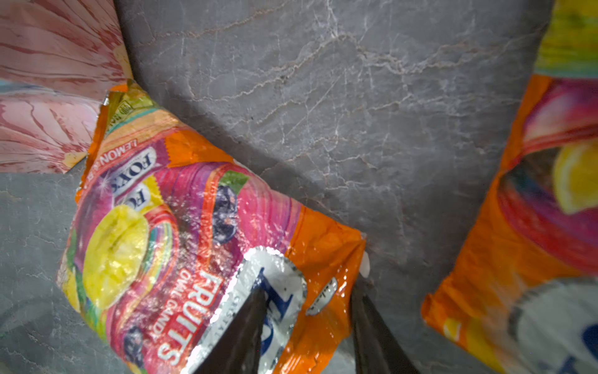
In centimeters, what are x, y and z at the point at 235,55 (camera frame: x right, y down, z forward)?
(-3.8, -6.4, 11.5)

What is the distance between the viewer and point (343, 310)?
0.265 feet

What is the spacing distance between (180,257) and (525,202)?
0.12m

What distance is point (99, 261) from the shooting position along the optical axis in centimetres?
9.5

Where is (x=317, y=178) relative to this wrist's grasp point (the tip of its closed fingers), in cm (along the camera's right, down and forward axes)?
(0.6, -5.2, 0.7)

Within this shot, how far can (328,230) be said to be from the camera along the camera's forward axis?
0.275 ft

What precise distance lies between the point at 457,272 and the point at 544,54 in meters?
0.07

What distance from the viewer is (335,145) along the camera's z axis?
0.10 metres

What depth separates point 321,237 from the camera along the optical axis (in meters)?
0.08

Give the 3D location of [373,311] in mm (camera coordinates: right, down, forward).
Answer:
(24, 42, 74)

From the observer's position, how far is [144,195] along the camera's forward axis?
0.304 feet

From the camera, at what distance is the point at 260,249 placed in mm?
80

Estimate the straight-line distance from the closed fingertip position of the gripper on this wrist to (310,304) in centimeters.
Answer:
1.9

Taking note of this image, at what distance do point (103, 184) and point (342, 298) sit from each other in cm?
11.9

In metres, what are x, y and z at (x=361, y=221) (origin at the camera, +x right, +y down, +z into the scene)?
(0.026, 0.017, 0.096)

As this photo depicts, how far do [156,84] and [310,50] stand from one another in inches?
4.10

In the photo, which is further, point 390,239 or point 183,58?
point 183,58

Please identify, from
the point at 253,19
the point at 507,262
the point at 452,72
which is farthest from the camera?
the point at 253,19

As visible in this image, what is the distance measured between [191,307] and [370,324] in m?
0.07

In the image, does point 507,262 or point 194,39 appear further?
point 194,39

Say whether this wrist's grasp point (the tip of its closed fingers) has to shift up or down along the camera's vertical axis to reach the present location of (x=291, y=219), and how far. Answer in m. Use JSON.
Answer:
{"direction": "up", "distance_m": 0.037}

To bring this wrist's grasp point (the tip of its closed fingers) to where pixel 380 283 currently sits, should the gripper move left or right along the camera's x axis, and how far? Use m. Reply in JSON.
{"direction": "right", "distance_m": 0.033}

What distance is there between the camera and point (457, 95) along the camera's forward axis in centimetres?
8.2

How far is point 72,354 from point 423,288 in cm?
27.8

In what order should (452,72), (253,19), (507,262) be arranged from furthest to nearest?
(253,19) > (452,72) > (507,262)

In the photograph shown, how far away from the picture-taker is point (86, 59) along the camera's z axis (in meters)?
0.12

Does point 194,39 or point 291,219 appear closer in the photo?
point 291,219
